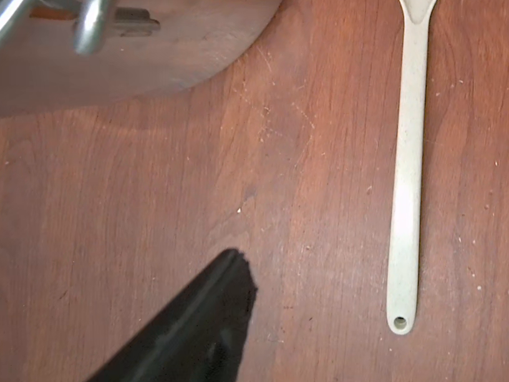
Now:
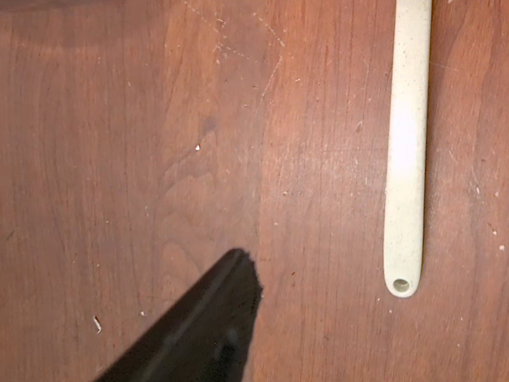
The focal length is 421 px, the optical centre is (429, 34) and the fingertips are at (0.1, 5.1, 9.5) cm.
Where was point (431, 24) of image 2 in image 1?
[425, 111]
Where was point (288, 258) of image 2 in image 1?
[307, 305]
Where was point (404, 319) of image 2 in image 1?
[402, 356]
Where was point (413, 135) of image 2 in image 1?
[411, 194]
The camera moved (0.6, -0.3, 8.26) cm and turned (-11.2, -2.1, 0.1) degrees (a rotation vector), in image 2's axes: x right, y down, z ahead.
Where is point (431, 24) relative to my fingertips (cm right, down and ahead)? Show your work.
Match in image 1: (425, 111)
Lens distortion: small
Corrected for the turn = (425, 111) rotated by (11.2, 2.1, -0.1) degrees = (440, 28)
Parallax in x = 440 − 431 = 9 px, too small to triangulate
Estimated depth ≈ 20.1 cm
Right of the camera = (x − centre x) × depth / focal length = (431 − 429) × 20.1 / 421 = 0.1 cm
Down from the camera = (y − centre y) × depth / focal length = (24 − 34) × 20.1 / 421 = -0.5 cm
From the fingertips = (right, down, depth) − fingertips = (0.1, -0.5, 20.1) − (0.1, 5.1, 9.5) = (0.0, -5.6, 10.6) cm
Would the fingertips close on that exact spot? no
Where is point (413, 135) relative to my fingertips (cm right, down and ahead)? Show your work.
Match in image 1: (411, 194)
Lens distortion: small, but non-square pixels can throw off triangulation
Estimated depth ≈ 19.9 cm
Right of the camera ≈ -0.8 cm
Down from the camera ≈ 4.5 cm
From the fingertips = (right, down, depth) − fingertips = (-0.8, 4.5, 19.9) − (0.1, 5.1, 9.5) = (-0.9, -0.6, 10.4) cm
Would the fingertips close on that exact spot? no
